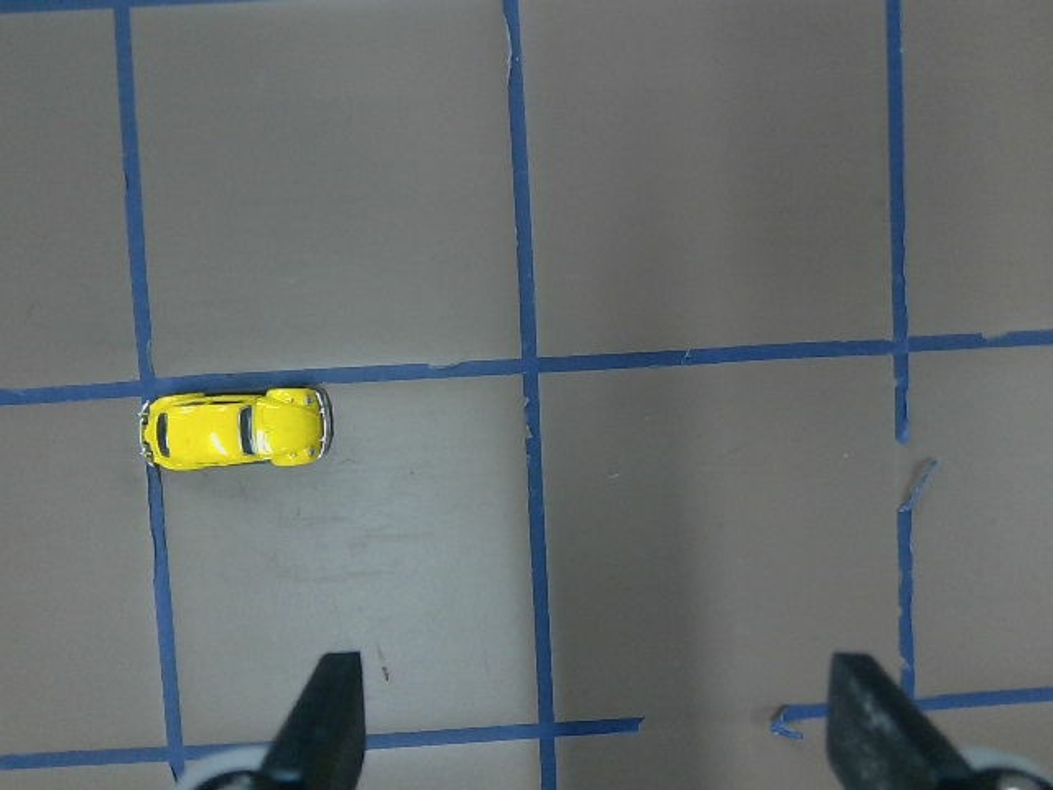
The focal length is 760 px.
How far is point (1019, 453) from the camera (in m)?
0.50
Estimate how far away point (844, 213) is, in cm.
49.2
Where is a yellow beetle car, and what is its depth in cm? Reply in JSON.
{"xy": [280, 427], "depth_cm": 45.9}
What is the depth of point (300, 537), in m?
0.49
